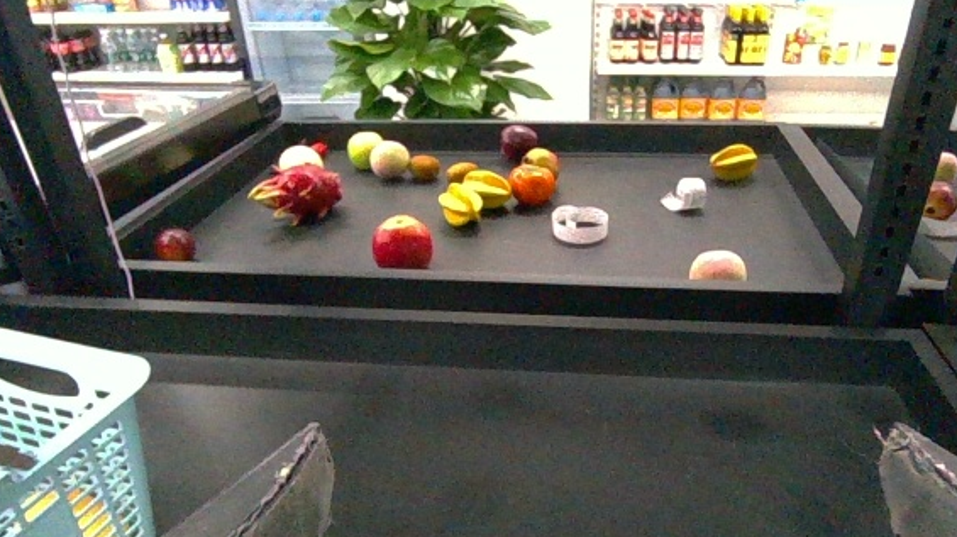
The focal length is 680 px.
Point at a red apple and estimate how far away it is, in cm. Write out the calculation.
Location: (402, 238)
Endpoints: (373, 242), (431, 242)
Span in pixels = 431 - 373 = 58 px
Actual span ~ 8.8 cm
Distance = focal length * actual span / span in pixels = 680 * 8.8 / 58 = 103.2 cm
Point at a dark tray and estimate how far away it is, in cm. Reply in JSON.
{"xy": [612, 502], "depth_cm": 64.9}
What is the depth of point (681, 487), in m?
0.664
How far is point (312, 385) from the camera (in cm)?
80.8
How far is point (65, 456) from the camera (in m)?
0.425
